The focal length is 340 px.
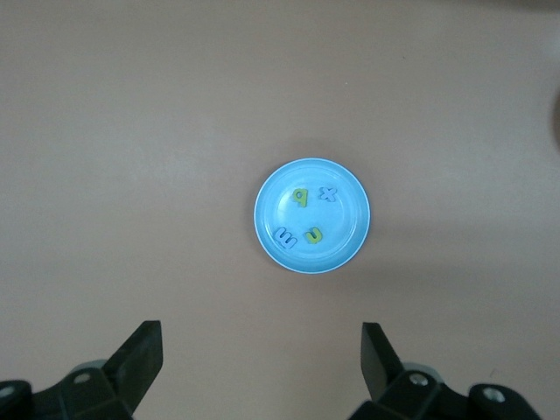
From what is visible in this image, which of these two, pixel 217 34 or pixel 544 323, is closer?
pixel 217 34

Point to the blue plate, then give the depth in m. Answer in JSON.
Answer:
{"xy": [346, 219], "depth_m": 0.604}

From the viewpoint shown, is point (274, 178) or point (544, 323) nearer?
point (274, 178)

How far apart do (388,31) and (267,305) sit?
1.752ft

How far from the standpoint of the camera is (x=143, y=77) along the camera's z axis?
591mm

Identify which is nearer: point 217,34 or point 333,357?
point 217,34

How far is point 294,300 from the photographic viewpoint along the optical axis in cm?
61.9

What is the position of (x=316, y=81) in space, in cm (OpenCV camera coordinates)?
(5.9, -23.2, 59.5)

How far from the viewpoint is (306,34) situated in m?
0.590

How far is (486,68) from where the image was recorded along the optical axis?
59.7 cm

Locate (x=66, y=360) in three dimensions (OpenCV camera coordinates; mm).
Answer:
(-400, 271, 623)

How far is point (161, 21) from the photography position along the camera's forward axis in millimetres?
585

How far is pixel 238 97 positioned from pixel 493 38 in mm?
461

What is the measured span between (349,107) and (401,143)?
0.371 feet

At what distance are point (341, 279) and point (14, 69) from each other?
685 mm

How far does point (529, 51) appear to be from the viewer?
0.595m

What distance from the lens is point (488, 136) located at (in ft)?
1.981

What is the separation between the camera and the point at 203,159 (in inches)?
23.68
